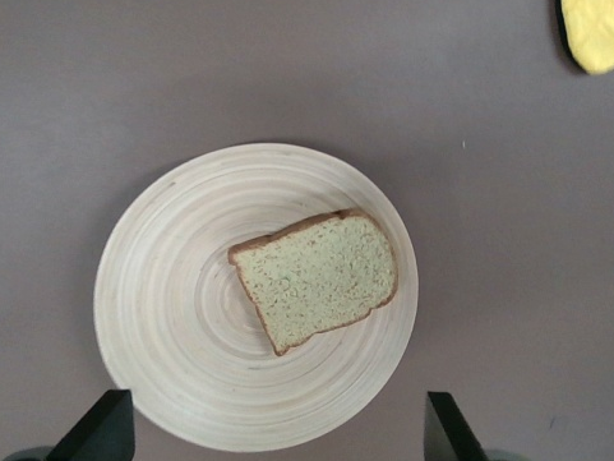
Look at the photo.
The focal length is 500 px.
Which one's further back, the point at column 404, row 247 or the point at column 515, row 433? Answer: The point at column 515, row 433
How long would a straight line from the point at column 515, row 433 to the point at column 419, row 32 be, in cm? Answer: ~49 centimeters
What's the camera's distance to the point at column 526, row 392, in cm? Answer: ~60 centimeters
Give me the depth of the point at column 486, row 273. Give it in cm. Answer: ~55 centimeters
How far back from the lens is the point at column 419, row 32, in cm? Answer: ~48 centimeters
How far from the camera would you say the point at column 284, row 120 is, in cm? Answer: ~47 centimeters
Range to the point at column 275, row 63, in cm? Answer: ~46 centimeters
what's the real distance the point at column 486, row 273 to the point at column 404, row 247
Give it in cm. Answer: ~12 centimeters
